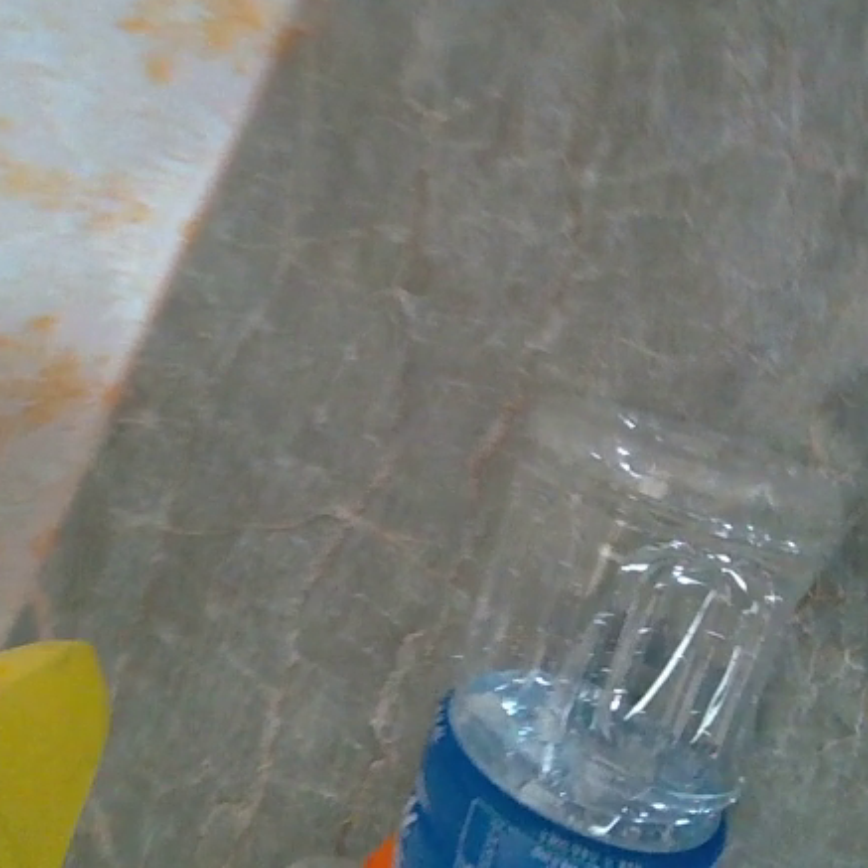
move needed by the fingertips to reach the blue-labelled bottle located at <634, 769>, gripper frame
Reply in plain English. To get to the blue-labelled bottle located at <634, 769>: 3 cm right, 5 cm down and 2 cm forward.
